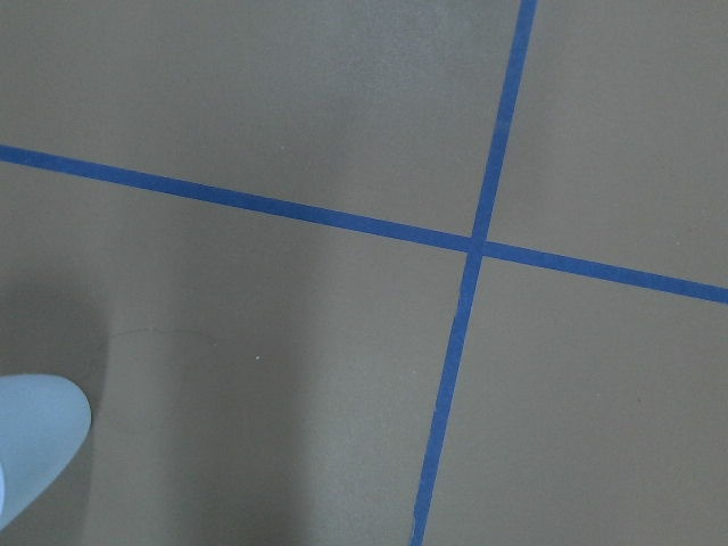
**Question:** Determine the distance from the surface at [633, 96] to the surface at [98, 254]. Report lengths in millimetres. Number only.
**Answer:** 357

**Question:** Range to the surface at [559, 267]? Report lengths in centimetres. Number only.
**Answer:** 34.3

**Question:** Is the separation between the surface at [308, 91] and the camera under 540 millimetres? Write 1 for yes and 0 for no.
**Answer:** 1

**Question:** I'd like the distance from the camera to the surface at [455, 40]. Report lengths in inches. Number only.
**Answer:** 13.0

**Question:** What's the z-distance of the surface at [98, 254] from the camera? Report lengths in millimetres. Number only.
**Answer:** 336

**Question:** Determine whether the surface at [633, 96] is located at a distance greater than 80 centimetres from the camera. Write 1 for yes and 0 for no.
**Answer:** 0

